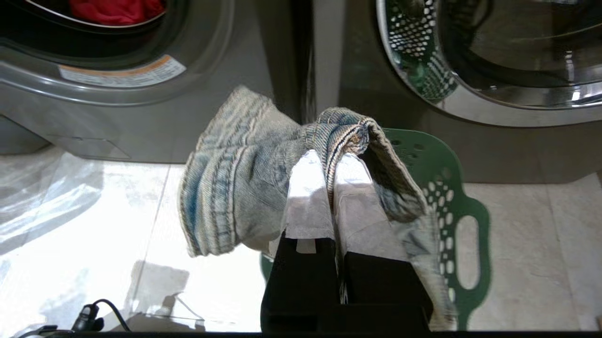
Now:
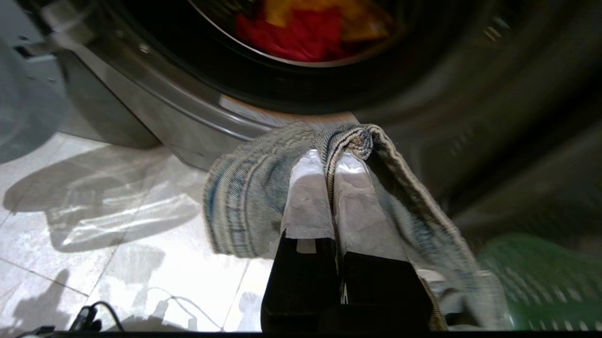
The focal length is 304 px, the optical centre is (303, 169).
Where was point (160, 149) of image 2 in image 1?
[52, 150]
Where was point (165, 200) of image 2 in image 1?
[64, 194]
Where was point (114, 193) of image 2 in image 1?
[11, 200]
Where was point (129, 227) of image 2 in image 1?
[31, 227]
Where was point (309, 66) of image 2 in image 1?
[133, 26]
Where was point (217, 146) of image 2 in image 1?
[85, 120]
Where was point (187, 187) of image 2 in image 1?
[85, 178]
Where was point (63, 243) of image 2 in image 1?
out of view
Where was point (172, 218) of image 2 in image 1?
[74, 209]
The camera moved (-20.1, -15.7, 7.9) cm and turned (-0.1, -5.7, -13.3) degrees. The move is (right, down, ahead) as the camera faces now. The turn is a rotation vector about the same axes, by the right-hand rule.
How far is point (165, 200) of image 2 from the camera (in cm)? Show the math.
Match in image 1: (64, 194)
Lens distortion: small
Without the rotation = (64, 194) rotated by (0.1, 5.7, 13.3) degrees = (110, 143)
Shift in y = 143 - 200 = -57 px
Pixels from centre = 143 - 169 = -26 px
Depth = (focal length * move down - pixels from centre * move ahead) / shift = (304 * (-15.7) - (-26) * 7.9) / (-57) = (-4772.8 - (-205.4)) / (-57) = -4567.4 / (-57) = 80.1 cm
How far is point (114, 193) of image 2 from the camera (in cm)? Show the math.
Match in image 1: (11, 200)
Lens distortion: small
Without the rotation = (11, 200) rotated by (0.1, 5.7, 13.3) degrees = (65, 138)
Shift in y = 138 - 193 = -55 px
Pixels from centre = 138 - 169 = -31 px
Depth = (focal length * move down - pixels from centre * move ahead) / shift = (304 * (-15.7) - (-31) * 7.9) / (-55) = (-4772.8 - (-244.9)) / (-55) = -4527.9 / (-55) = 82.3 cm
